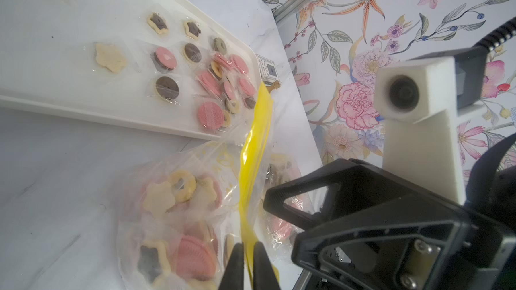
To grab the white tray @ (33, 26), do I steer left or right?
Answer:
The answer is left.
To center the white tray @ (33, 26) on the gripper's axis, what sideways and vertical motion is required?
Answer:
You'd move 19.8 cm to the left and 9.9 cm up.
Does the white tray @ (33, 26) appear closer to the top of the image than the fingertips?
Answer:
Yes.
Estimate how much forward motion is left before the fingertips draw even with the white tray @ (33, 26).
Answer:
14.0 cm along the approach axis.
